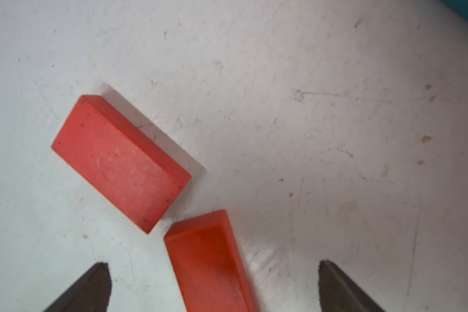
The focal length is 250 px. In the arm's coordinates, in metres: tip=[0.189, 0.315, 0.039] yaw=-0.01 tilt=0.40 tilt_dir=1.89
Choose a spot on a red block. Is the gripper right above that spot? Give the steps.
Red block: pixel (102, 145)
Where the gripper would land: (226, 255)
Error right in the image ≈ -0.056 m
Error up in the image ≈ 0.044 m
Image right, in the arm's axes = (cos(yaw), sin(yaw)) = (cos(-0.01), sin(-0.01)) = (1.000, -0.010)
Image up, in the arm's axes = (-sin(yaw), cos(yaw)) = (0.010, 1.000)
Move = error right × image right + error up × image up = -0.056 × (1.000, -0.010) + 0.044 × (0.010, 1.000) = (-0.056, 0.045) m
New position = tip + move = (0.189, 0.315) + (-0.056, 0.045) = (0.133, 0.360) m
Distance to move = √((-0.056)² + 0.045²) = 0.072 m
Lined up (within 0.02 m)? 0.072 ≥ 0.02, so no
